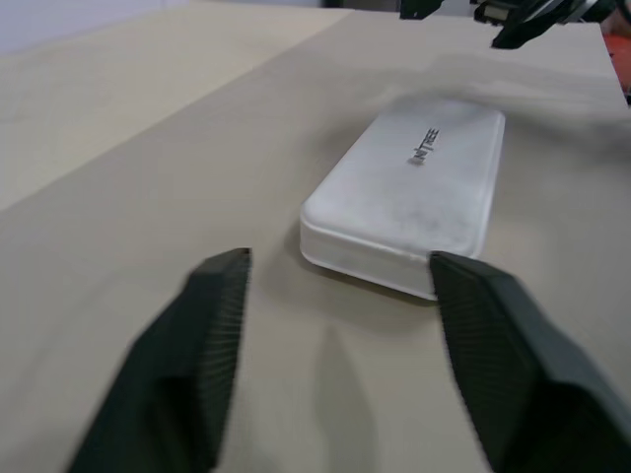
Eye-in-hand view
For this image, is the camera closer to the surface at (234, 289) or not, when compared with the surface at (387, 120)?
a: No
b: Yes
-> b
depth check: the surface at (322, 417) vs the surface at (396, 190), which is farther
a: the surface at (396, 190)
b: the surface at (322, 417)
-> a
So how far away from us is the surface at (330, 214) in this picture?
a: 18.2 centimetres
b: 27.7 centimetres
-> a
Tell me how far into the scene the surface at (369, 255) sits, measured from the camera.
a: 118.1 centimetres
b: 17.4 centimetres
c: 33.0 centimetres
d: 62.4 centimetres
-> b
depth from camera for the surface at (373, 312)
a: 8.6 centimetres
b: 37.9 centimetres
c: 79.7 centimetres
d: 18.0 centimetres
-> d
